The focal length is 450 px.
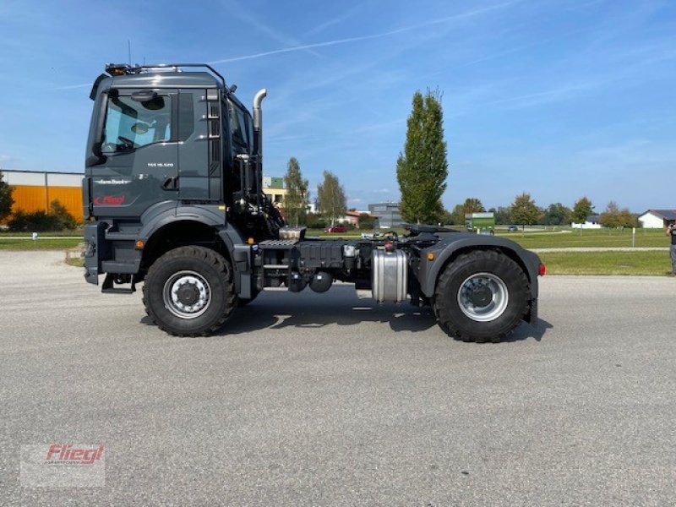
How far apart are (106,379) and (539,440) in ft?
12.2

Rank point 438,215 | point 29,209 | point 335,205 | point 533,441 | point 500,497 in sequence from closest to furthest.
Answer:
1. point 500,497
2. point 533,441
3. point 438,215
4. point 29,209
5. point 335,205

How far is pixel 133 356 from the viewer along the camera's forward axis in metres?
4.99

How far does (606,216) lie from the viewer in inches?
3066

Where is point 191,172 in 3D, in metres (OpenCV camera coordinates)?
(-1.87, -1.03, 5.77)

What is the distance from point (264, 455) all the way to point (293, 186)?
5849 cm

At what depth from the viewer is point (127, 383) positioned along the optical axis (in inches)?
164

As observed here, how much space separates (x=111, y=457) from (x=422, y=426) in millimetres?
2109

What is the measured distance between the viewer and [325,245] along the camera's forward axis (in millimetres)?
6012

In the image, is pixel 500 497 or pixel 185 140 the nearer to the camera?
pixel 500 497

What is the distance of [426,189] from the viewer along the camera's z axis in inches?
985

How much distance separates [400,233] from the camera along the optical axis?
280 inches

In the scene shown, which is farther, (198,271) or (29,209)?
(29,209)

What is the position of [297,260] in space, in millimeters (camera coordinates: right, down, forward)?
(-539, 94, 5961)

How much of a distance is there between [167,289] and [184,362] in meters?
1.29

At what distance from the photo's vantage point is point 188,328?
18.8 ft

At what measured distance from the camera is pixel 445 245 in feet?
18.4

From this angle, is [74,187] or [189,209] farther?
[74,187]

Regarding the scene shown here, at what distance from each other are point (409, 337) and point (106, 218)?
4.23 meters

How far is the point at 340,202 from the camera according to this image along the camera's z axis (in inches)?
2702

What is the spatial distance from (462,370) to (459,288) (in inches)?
48.7

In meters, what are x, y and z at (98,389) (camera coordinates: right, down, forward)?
(-2.11, 1.20, 3.99)

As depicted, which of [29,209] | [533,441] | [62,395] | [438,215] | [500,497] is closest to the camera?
[500,497]
